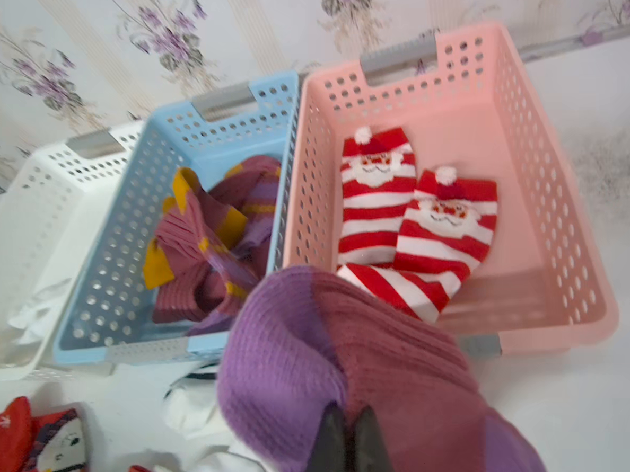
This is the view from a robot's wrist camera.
**Is the surface at x=334, y=125 nearer the camera than the surface at x=500, y=137 is? Return a boolean.**
false

**Is the surface at x=42, y=56 nearer the camera than the surface at x=92, y=374 is? Return a boolean.**
false

**Is the surface at x=168, y=272 nearer the camera than the surface at x=554, y=157 is? Return a boolean.**
false

**In this picture, how far from the camera is the surface at x=374, y=151? A rough figure will do. Tell me briefly.**
Roughly 40 cm.

